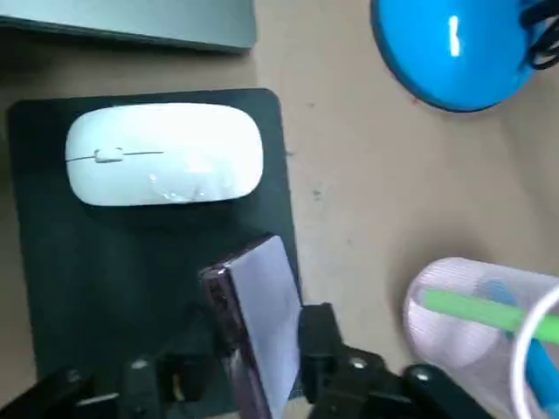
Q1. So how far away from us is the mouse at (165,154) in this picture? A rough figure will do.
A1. 7 inches or so.

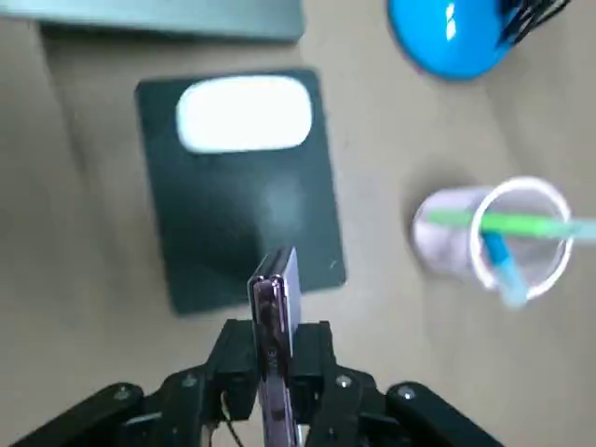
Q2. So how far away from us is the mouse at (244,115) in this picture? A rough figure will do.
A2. 12 inches or so.

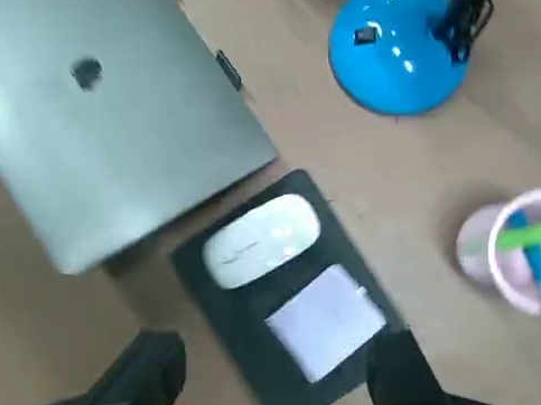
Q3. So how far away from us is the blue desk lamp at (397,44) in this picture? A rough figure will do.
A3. 16 inches or so.

